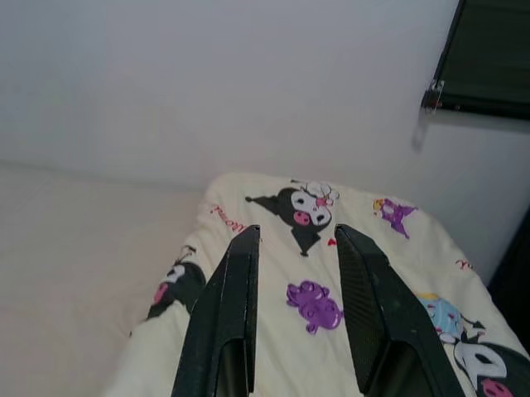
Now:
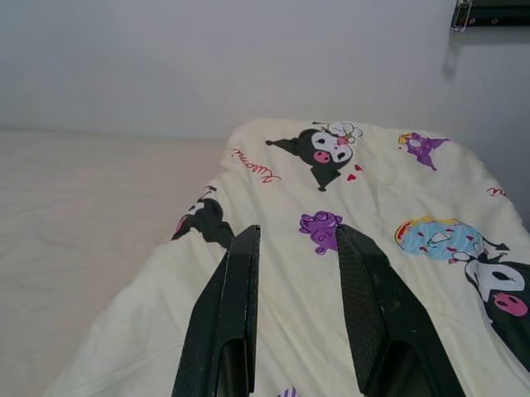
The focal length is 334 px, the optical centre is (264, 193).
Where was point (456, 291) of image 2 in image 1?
hidden
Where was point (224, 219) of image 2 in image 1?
hidden
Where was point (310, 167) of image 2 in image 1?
[291, 228]
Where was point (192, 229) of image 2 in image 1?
[175, 302]
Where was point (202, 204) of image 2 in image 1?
[182, 269]
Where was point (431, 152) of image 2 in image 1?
[403, 219]
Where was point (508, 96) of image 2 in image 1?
[467, 172]
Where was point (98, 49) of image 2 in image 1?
[70, 83]
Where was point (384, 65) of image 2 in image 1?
[362, 133]
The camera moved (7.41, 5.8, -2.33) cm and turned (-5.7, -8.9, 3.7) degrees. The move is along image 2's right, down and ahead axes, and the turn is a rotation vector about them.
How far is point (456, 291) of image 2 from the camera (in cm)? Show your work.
Same point in image 1: hidden, so can't triangulate
Depth by eye ≈ 46.3 cm
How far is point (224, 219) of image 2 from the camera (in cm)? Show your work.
Same point in image 1: hidden, so can't triangulate
Depth by eye ≈ 59.0 cm
